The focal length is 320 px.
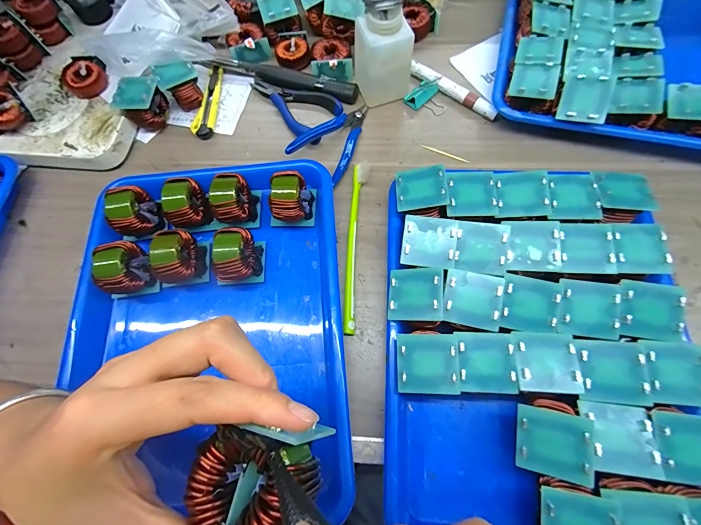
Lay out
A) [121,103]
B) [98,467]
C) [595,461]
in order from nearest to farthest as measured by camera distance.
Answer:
[98,467] → [595,461] → [121,103]

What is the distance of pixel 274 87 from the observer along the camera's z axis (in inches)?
16.19

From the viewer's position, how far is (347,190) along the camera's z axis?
36.3 cm

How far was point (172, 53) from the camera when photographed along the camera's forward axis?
377mm

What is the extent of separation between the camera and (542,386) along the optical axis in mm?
242

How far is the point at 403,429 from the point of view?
0.273 m

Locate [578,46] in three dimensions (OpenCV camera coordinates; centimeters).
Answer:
(25.7, -24.3, 36.2)

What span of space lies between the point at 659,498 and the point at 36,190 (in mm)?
651

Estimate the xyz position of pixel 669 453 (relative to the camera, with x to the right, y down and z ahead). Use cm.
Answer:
(22.2, 13.3, 22.4)

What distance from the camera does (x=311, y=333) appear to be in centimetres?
30.9

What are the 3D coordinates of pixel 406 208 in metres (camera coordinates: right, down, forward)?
(0.053, -0.051, 0.303)

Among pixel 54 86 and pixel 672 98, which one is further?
pixel 54 86

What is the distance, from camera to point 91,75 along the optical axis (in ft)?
1.258

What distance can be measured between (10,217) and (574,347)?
1.938ft

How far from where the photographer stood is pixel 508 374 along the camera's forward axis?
0.247 metres

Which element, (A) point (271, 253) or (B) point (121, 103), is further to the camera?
(B) point (121, 103)

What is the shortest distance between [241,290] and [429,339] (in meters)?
0.190

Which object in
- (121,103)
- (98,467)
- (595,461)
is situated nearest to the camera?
(98,467)

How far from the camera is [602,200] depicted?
291mm

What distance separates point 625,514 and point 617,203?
0.241m

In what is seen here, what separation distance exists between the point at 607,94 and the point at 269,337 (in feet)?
1.371

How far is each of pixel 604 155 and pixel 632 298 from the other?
0.638 feet

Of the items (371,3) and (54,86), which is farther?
(54,86)
